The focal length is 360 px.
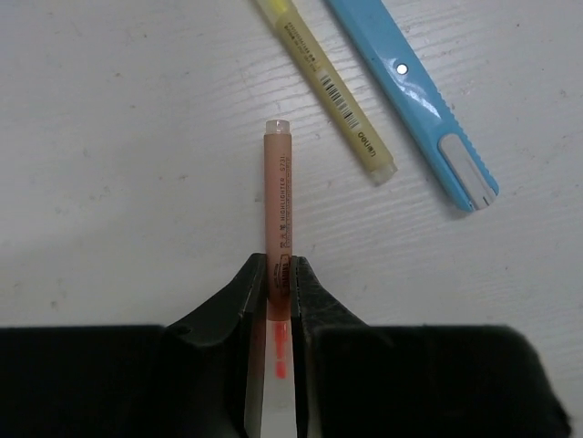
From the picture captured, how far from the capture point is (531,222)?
160 millimetres

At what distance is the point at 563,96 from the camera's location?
158 millimetres

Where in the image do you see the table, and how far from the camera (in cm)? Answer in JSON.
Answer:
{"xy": [118, 137], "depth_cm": 15.7}

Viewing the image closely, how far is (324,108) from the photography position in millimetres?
157

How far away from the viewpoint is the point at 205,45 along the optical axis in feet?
0.511

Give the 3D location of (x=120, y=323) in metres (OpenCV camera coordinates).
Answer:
(-0.081, 0.046, 0.166)

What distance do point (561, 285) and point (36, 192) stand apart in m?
0.242

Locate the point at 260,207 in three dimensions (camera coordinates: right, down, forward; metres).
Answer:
(-0.015, -0.007, 0.159)

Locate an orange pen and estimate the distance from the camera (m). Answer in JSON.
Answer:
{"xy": [276, 197], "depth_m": 0.140}

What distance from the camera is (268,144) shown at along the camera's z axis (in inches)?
5.63

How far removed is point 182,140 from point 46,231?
74 mm

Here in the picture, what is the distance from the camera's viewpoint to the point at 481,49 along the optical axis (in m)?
0.157

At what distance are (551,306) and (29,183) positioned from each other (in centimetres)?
24.3

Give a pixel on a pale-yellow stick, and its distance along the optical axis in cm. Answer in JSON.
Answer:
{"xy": [319, 82], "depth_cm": 15.1}

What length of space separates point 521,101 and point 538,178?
0.035 meters

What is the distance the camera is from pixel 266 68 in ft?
0.514

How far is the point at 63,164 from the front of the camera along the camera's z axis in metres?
0.158

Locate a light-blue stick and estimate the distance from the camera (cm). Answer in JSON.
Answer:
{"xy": [411, 92], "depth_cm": 14.8}
